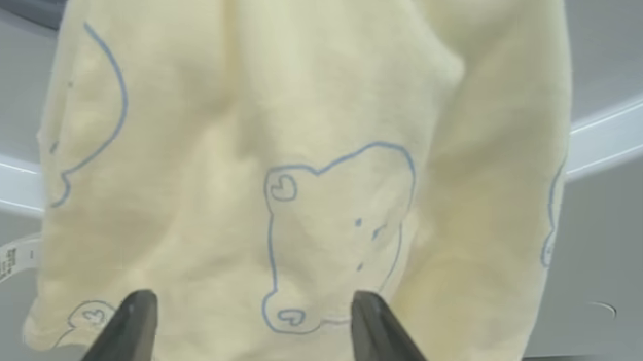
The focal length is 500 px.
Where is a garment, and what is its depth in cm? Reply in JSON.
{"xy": [307, 114], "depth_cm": 14.0}
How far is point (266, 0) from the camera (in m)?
0.129
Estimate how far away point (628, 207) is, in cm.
23.1
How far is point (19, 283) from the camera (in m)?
0.247
